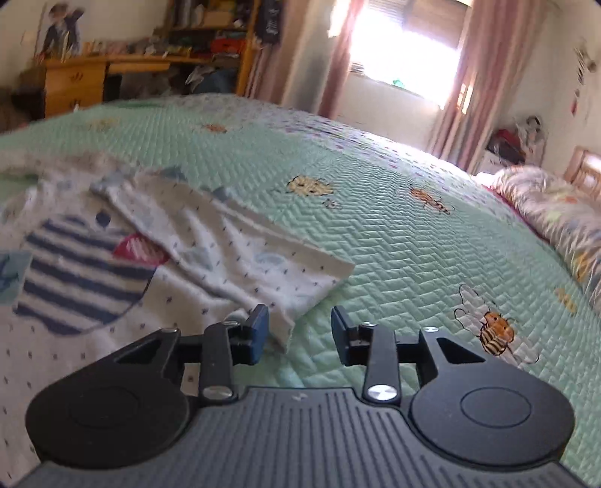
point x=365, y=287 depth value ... 30.3 centimeters.
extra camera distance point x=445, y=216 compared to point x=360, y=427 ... 54.0 centimeters.
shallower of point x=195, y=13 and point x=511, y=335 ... Point x=511, y=335.
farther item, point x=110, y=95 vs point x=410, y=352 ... Point x=110, y=95.
